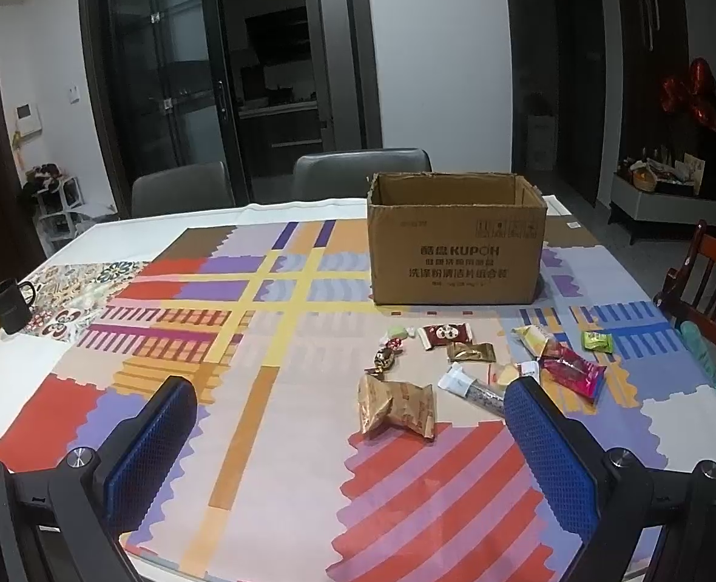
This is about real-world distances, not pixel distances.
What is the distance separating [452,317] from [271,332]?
248 millimetres

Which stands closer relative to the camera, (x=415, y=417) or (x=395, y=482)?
(x=395, y=482)

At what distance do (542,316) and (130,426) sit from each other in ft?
1.66

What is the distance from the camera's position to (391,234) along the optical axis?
1.526 feet

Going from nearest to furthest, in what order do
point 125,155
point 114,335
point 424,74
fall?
point 114,335, point 424,74, point 125,155

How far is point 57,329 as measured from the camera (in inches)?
21.28

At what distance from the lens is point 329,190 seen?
955 millimetres

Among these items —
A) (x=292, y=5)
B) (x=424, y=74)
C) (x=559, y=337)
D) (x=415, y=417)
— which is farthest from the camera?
(x=292, y=5)

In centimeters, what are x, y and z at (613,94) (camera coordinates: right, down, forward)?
(186.3, -137.9, 194.7)

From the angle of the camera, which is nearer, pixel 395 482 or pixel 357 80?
pixel 395 482

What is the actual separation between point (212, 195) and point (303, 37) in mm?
2924

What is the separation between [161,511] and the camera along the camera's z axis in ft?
0.91

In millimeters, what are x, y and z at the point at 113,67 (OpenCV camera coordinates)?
(-1370, -1236, 1472)

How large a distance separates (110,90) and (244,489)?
222.5cm

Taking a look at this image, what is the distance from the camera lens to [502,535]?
0.24 metres

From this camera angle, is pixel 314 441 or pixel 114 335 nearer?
pixel 314 441

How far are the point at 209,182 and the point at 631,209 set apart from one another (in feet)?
8.03

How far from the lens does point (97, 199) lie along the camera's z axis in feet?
6.00

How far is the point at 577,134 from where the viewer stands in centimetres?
274.5

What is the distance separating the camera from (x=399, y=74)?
137.4 centimetres

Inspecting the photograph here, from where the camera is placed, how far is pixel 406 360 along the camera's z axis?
438mm

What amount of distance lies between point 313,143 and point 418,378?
3397 millimetres

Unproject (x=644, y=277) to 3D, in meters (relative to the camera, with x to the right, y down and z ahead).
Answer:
(1.676, -0.058, 1.711)
